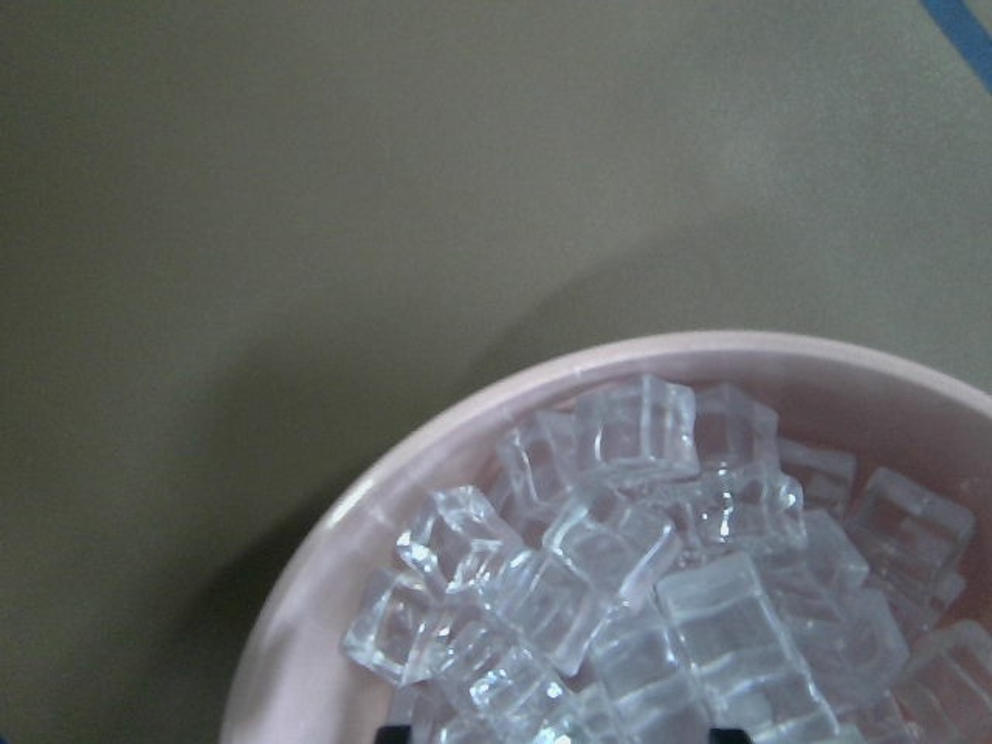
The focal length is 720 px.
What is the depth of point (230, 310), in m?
0.235
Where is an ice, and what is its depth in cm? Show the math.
Position in the image: (614, 543)
Endpoints: (564, 507), (662, 572)
Size in pixels = √((662 - 564)² + (572 - 507)²) = 118 px
Actual size ≈ 2.8 cm
Depth = focal length · actual size / size in pixels = 720 · 2.8 / 118 = 17.1 cm
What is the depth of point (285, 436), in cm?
23.6
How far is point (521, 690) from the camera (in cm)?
17.5
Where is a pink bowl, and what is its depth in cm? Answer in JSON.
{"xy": [887, 409], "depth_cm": 15.2}
